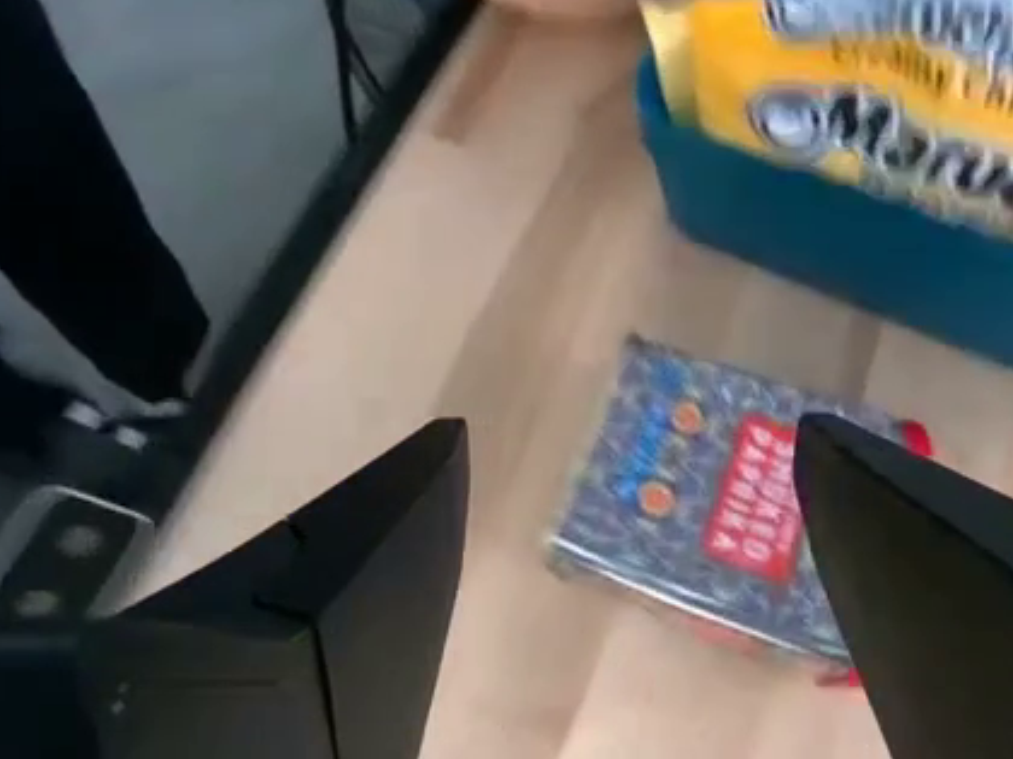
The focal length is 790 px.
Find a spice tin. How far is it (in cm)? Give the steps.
Position in the image: (712, 502)
Edges: (695, 613), (772, 382)
Apparent size = sqrt((772 - 695)^2 + (613 - 382)^2) = 243 px
Real size ≈ 6.1 cm
Distance = focal length * real size / apparent size = 790 * 6.1 / 243 = 19.8 cm
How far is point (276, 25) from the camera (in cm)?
151.5
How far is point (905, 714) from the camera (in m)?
0.09
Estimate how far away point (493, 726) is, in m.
0.21
